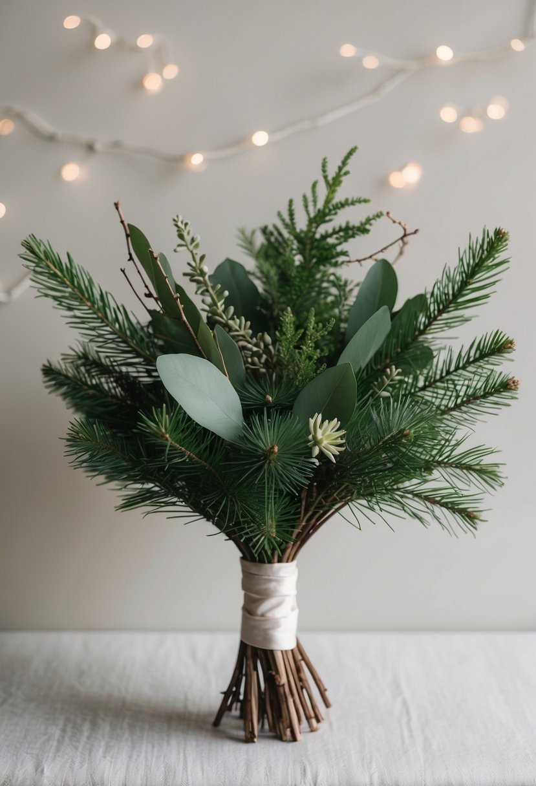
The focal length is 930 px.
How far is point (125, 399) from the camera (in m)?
0.689
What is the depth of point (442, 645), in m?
0.848
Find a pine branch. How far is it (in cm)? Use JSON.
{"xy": [90, 309], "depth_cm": 64.4}
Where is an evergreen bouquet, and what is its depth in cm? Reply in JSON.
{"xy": [280, 408], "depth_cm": 63.3}
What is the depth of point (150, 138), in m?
0.835
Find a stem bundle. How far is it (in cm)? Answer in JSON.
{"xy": [273, 692], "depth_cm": 68.7}
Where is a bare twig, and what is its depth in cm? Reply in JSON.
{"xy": [178, 303], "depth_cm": 60.1}
